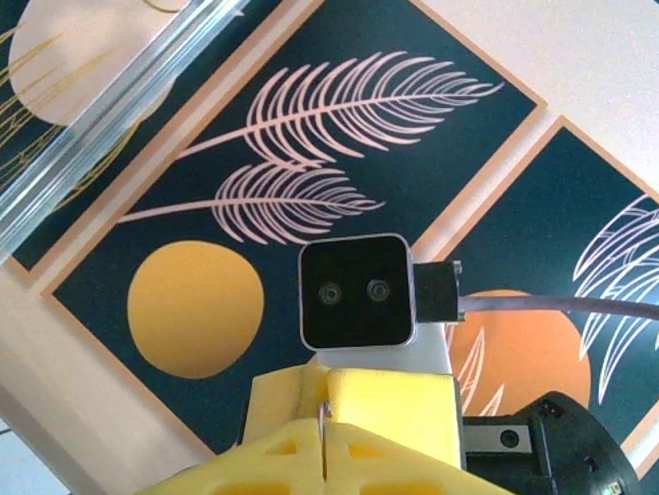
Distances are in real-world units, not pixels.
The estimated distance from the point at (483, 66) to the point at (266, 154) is 31 cm.
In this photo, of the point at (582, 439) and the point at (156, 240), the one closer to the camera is the point at (582, 439).
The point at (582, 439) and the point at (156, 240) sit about 58 cm from each other.
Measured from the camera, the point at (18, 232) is 68 cm away.
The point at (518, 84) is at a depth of 70 cm.
